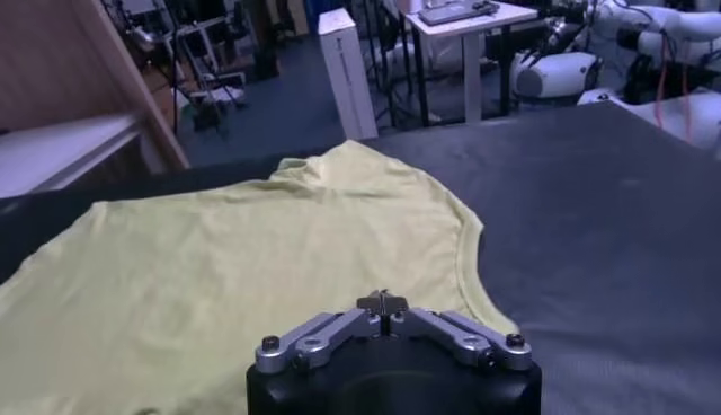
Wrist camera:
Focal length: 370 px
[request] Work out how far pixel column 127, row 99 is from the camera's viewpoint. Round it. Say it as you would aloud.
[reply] One hundred thirty-nine centimetres
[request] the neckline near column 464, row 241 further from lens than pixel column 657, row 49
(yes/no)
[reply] No
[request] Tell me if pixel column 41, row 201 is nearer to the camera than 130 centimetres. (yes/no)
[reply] Yes
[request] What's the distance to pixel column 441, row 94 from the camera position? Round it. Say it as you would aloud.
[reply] Three hundred two centimetres
